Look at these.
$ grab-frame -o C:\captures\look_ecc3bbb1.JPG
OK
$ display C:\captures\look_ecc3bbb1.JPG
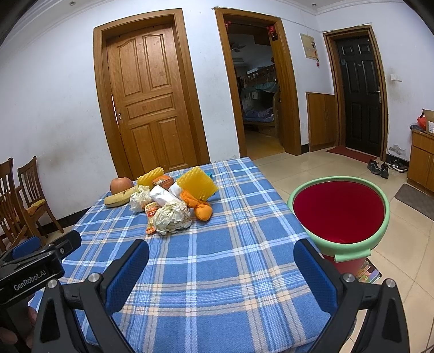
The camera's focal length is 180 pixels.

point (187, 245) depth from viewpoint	260 mm.
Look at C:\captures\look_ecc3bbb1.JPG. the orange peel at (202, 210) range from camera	304 mm.
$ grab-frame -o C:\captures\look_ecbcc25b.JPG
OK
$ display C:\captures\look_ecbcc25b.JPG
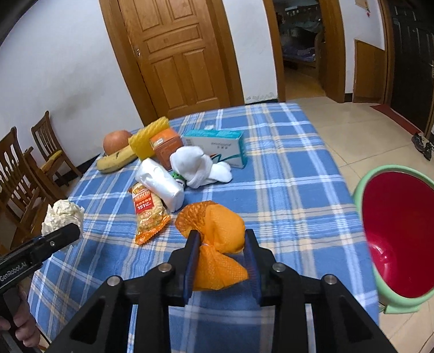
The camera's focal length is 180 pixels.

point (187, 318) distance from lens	116 mm.
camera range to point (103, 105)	1312 mm.
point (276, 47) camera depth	1224 mm.
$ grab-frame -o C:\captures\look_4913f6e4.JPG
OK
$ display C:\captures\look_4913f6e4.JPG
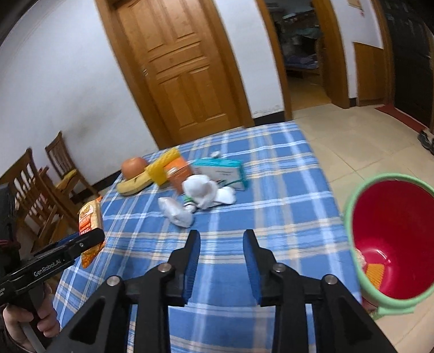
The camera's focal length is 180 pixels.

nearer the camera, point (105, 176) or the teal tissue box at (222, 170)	The teal tissue box at (222, 170).
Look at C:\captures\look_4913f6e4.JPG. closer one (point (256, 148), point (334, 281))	Point (334, 281).
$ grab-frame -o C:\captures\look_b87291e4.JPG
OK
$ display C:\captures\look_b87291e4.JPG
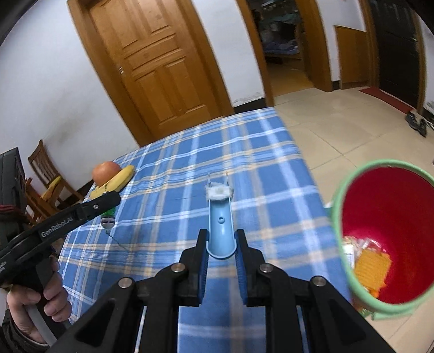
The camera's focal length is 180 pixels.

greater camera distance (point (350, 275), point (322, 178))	Point (322, 178).
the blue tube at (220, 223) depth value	125 mm.
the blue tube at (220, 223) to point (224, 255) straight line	25 mm.
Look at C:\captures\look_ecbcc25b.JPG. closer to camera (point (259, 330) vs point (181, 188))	Point (259, 330).
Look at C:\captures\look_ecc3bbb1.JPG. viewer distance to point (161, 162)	1949 mm.
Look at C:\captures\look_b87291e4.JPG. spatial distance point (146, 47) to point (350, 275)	1931 mm.
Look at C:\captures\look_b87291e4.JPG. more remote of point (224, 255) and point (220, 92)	Point (220, 92).
